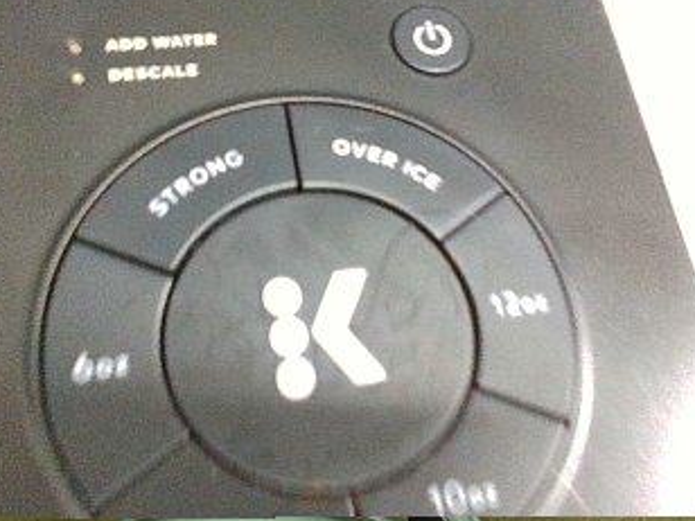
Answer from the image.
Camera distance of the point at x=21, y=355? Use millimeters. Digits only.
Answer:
81
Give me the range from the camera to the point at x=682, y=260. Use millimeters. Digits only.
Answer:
98
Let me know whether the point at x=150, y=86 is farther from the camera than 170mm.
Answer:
No.
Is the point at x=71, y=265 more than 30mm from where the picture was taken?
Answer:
Yes.
